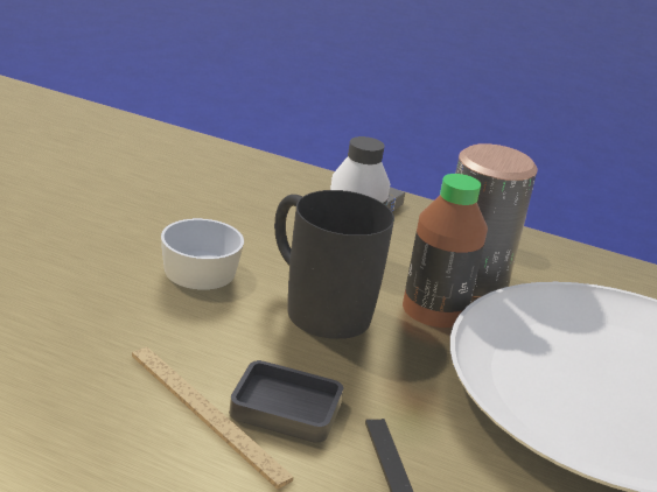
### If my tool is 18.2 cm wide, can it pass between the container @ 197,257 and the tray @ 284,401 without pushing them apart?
no

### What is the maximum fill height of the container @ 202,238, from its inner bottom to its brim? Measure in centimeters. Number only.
2.9

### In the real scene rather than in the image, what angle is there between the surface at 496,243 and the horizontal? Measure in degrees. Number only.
90

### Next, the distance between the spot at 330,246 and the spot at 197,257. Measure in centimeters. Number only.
12.5

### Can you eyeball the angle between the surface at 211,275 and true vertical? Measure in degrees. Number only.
9

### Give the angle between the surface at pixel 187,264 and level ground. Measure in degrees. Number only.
84

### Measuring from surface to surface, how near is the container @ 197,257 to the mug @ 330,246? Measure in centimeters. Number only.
2.7

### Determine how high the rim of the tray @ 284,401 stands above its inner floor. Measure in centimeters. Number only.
1.0

